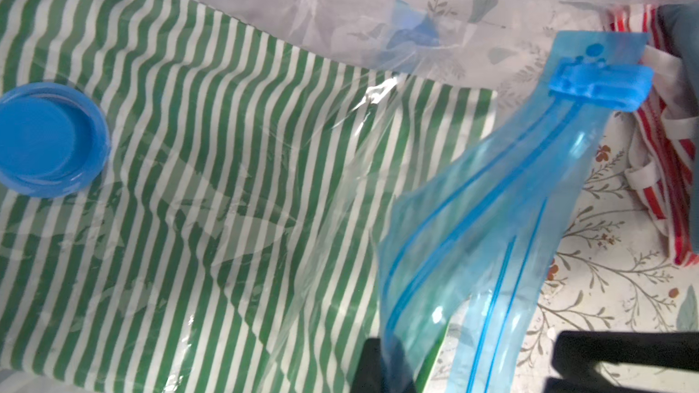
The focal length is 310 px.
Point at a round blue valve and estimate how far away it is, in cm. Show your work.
Location: (43, 138)
Edges: (40, 83), (49, 198)
Apparent span = √((49 − 40)² + (198 − 83)²) = 115 px
Physical span ≈ 5.5 cm
Depth = focal length × physical span / apparent span = 310 × 5.5 / 115 = 14.8 cm
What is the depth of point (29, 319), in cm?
16.0
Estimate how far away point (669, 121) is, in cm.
20.6
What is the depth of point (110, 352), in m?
0.164
